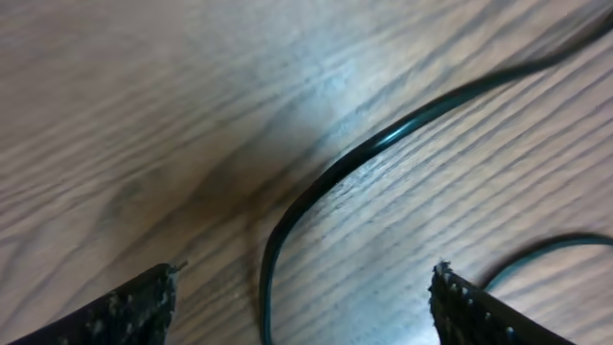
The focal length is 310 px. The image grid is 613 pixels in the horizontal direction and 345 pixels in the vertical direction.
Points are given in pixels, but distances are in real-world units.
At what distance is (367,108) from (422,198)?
4.6cm

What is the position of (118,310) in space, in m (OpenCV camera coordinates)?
(-0.042, 0.030, 0.068)

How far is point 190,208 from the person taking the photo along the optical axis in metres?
0.131

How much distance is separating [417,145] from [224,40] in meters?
0.092

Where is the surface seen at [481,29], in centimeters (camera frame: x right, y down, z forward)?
(7.4, -6.1, 13.1)

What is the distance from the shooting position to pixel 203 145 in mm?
129

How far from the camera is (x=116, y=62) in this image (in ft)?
0.409

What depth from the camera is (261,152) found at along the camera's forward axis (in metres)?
0.131

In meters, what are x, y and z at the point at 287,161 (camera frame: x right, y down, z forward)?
(-0.008, -0.005, 0.132)

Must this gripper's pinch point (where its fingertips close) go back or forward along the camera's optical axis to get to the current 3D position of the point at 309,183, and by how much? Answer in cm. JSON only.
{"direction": "forward", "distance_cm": 3.8}

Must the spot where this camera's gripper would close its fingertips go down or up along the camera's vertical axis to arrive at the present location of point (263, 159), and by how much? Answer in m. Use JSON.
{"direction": "up", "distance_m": 0.039}

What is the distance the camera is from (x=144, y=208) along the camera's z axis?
0.130 m

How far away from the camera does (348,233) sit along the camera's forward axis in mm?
136

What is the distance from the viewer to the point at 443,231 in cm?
13.8

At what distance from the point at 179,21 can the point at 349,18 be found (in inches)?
2.72

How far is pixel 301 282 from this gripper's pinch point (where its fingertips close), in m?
0.044

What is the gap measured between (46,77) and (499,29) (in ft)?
0.619

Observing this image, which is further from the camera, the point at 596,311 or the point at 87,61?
the point at 596,311

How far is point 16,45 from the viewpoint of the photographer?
122 millimetres

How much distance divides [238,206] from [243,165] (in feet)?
0.058

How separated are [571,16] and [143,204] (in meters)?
0.200

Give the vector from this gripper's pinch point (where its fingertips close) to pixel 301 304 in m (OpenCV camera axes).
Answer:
(-0.002, 0.024, 0.042)

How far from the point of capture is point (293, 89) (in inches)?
5.09
